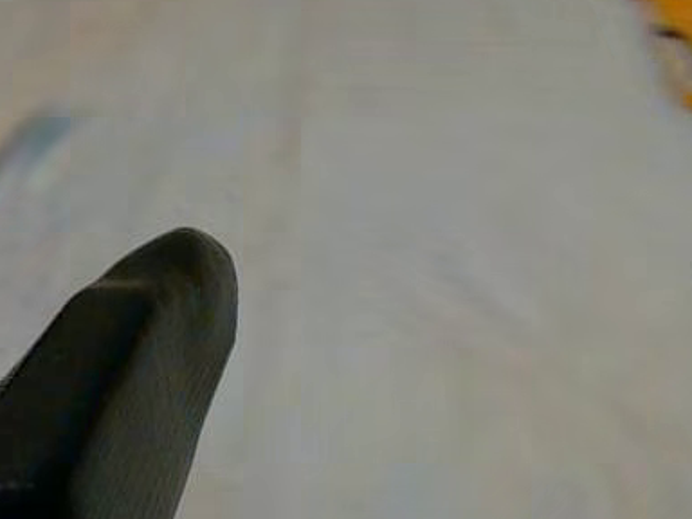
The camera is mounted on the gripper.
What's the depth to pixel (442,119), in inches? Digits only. 16.5
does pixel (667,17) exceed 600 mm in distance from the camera no
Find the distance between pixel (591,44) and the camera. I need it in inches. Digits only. 18.2
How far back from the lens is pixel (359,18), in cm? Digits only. 54.3
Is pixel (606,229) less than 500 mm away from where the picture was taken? yes
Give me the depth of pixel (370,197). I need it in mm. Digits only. 371
